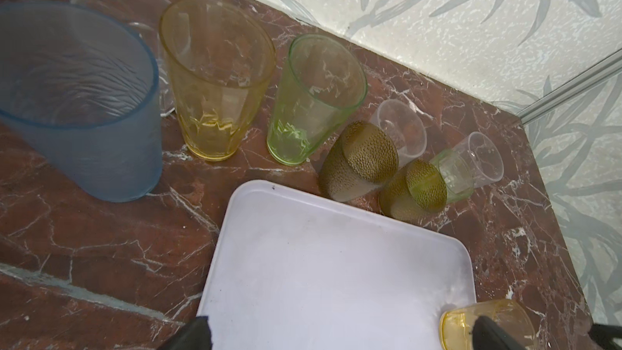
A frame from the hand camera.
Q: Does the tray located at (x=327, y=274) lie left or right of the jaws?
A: Confirmed: left.
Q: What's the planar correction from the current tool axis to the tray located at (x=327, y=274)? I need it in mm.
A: The gripper should go 19 millimeters left and 149 millimeters down.
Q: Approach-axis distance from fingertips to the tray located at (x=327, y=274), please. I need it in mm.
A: That'd be 176 millimeters.
